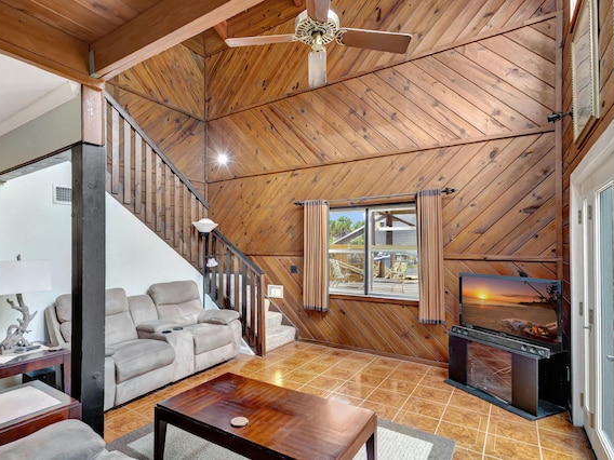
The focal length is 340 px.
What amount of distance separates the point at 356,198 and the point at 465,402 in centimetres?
281

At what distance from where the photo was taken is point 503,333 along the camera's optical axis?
11.6ft

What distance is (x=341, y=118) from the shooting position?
5.19 metres

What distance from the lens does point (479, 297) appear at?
12.4 ft

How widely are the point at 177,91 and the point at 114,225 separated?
3.24m

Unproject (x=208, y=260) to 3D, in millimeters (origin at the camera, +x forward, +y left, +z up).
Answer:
(5234, 1521, -474)

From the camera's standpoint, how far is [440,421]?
3.01 metres

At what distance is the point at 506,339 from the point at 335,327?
2.35 metres

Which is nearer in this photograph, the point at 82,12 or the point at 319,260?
the point at 82,12

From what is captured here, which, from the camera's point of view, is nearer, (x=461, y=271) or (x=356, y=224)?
(x=461, y=271)

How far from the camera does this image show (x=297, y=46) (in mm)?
5593

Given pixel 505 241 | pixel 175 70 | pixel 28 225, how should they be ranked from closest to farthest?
pixel 28 225 → pixel 505 241 → pixel 175 70

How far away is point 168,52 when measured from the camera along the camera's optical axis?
19.9ft

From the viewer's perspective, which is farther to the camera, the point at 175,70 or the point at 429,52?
the point at 175,70

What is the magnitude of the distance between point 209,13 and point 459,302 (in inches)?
147

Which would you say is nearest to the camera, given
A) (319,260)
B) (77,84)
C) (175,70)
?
(77,84)

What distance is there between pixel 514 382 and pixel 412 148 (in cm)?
290

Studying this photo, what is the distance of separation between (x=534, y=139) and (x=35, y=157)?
4797 mm

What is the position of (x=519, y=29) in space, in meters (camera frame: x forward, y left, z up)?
(4.05, -2.43, 2.30)

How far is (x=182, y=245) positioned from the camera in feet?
16.4

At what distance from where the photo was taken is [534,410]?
3.10 metres

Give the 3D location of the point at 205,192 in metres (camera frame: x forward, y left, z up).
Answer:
(6.70, 1.99, 0.73)

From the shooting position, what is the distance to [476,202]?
4.26 m
